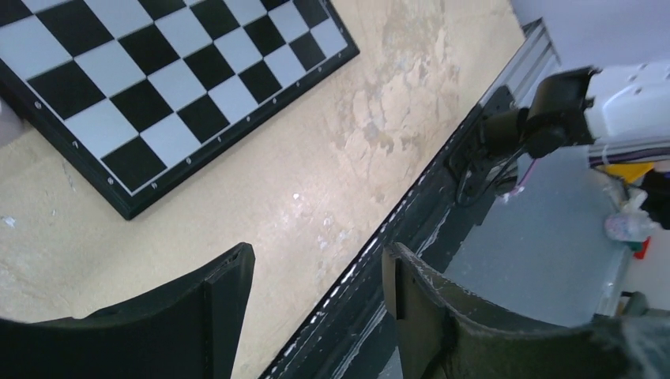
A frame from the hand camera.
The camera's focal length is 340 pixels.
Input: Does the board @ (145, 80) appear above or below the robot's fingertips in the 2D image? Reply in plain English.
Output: The board @ (145, 80) appears above the robot's fingertips in the 2D image.
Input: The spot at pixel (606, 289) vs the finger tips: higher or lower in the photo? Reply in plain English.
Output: The spot at pixel (606, 289) is lower in the photo.
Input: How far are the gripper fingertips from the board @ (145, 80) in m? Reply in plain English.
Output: Estimated at 0.209 meters.
